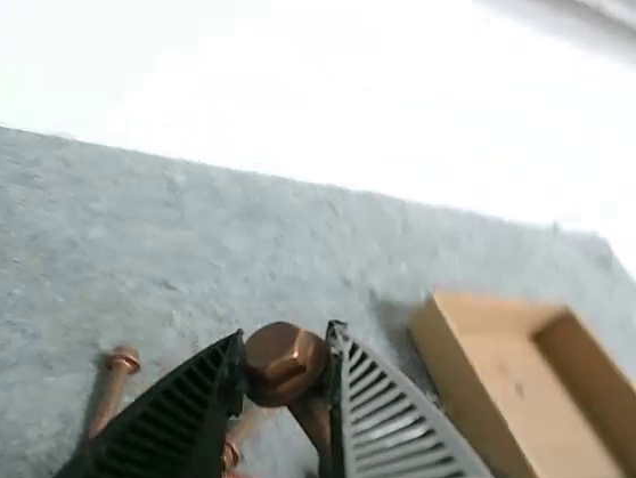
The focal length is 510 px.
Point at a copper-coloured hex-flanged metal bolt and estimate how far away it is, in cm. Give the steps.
Pixel: (287, 358)
Opposite edges: (249, 389), (318, 388)
Size in pixels = sqrt((318 - 249)^2 + (389 - 388)^2) = 69 px
Real size: about 1.7 cm
Distance from the camera = focal length * real size / size in pixels = 510 * 1.7 / 69 = 12.6 cm
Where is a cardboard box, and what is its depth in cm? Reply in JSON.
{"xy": [530, 388], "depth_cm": 43.4}
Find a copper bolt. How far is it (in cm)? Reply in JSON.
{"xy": [123, 359], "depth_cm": 28.8}
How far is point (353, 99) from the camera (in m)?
0.500
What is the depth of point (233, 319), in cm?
36.1
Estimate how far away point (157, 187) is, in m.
0.444
